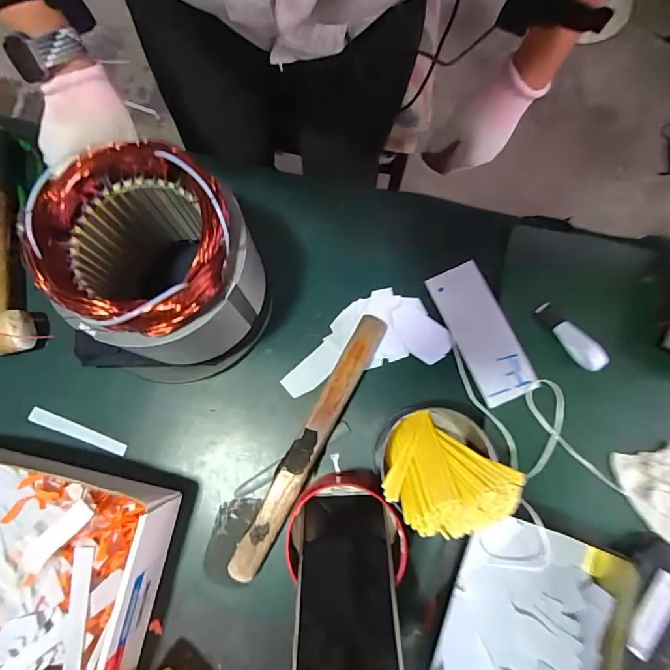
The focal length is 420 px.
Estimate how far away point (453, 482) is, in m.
0.335
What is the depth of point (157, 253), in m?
0.299
